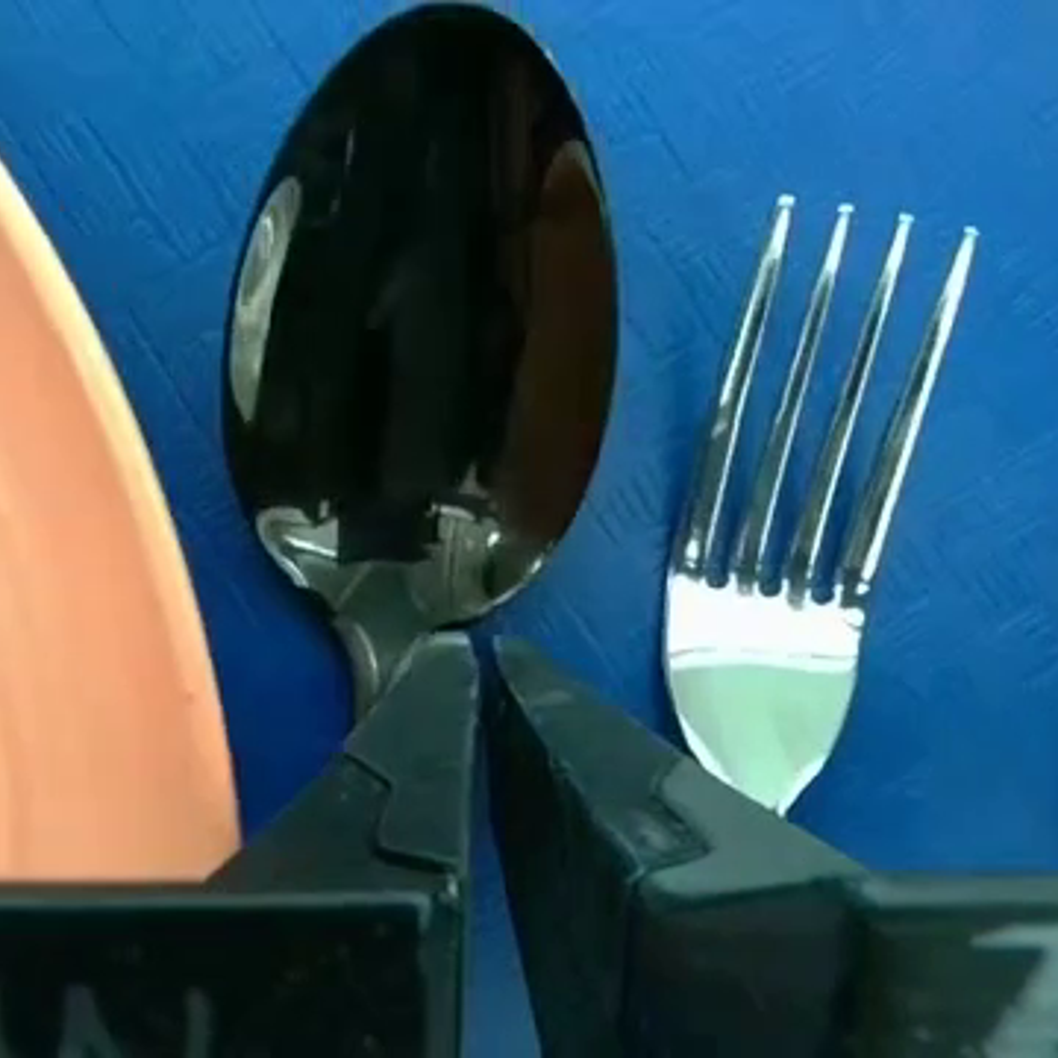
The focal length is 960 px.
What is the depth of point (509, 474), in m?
0.12
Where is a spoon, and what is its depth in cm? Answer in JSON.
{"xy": [421, 310], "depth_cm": 11.5}
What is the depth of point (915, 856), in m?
0.12
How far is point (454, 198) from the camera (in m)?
0.11
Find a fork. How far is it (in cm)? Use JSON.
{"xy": [759, 645], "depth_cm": 11.9}
